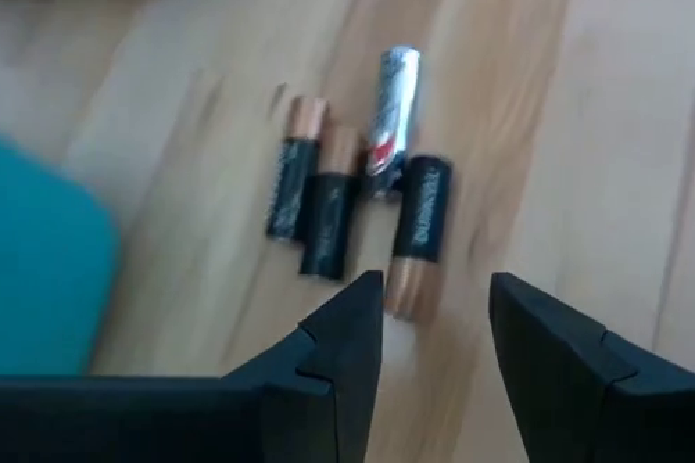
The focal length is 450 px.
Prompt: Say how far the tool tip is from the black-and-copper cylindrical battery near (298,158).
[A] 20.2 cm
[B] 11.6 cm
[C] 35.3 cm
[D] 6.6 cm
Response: [D] 6.6 cm

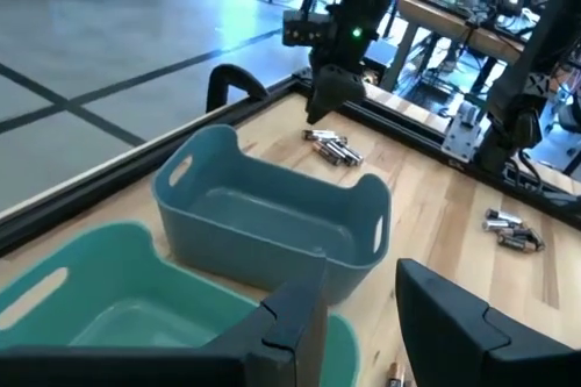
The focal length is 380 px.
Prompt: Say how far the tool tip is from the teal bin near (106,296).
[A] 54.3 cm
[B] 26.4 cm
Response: [B] 26.4 cm

